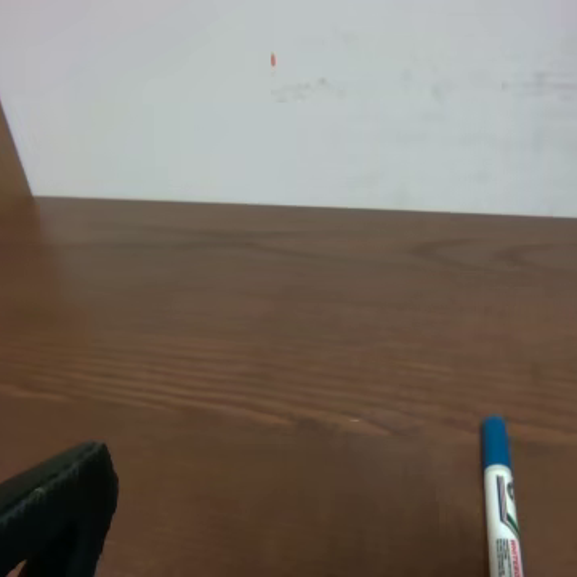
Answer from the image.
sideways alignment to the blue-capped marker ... right by 8 cm
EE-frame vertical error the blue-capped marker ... down by 14 cm
